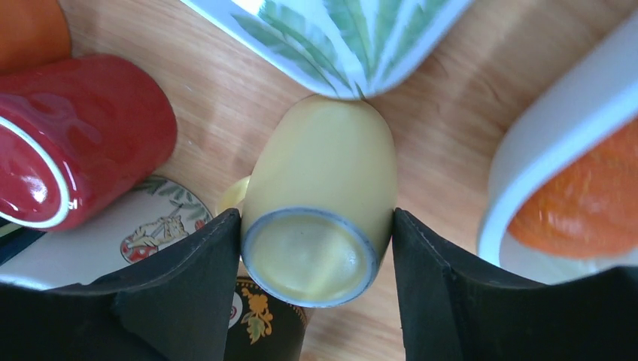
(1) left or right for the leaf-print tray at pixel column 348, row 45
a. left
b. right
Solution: b.
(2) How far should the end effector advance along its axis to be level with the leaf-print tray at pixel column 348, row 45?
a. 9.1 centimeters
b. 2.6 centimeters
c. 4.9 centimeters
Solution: a.
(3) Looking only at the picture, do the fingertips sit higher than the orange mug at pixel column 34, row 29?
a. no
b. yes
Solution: a.
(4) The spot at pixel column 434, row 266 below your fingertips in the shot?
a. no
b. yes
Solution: b.
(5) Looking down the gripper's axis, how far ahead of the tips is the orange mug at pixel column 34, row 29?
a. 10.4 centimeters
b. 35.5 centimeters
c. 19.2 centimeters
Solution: a.
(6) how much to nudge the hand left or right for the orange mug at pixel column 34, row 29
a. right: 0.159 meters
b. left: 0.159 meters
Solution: b.
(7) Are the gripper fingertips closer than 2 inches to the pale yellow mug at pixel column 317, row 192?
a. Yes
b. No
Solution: a.
